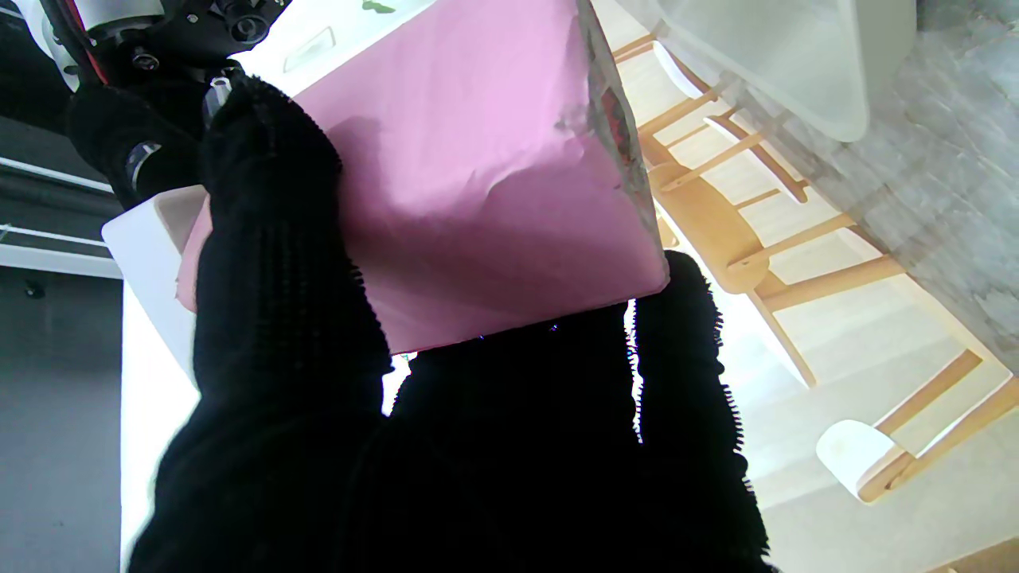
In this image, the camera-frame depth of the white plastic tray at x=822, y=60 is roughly 0.228 m.
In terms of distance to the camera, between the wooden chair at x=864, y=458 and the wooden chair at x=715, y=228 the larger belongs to the wooden chair at x=715, y=228.
